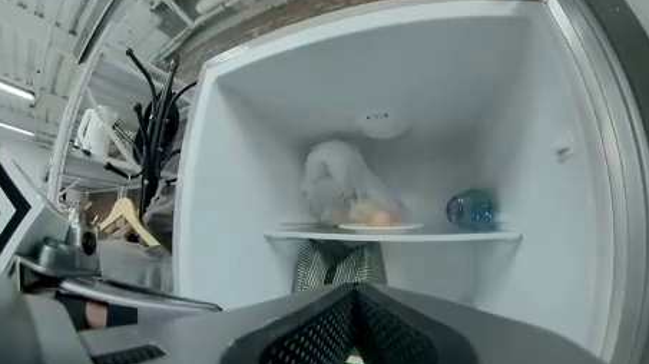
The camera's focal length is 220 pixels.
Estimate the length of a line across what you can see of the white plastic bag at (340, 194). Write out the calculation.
Physical span ~ 17.7 cm
Opposite edges: (314, 215), (371, 170)
Span in pixels = sqrt((371 - 314)**2 + (215 - 170)**2) = 73 px
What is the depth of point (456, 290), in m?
0.490
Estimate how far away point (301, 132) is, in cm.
44.6
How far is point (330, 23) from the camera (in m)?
0.211
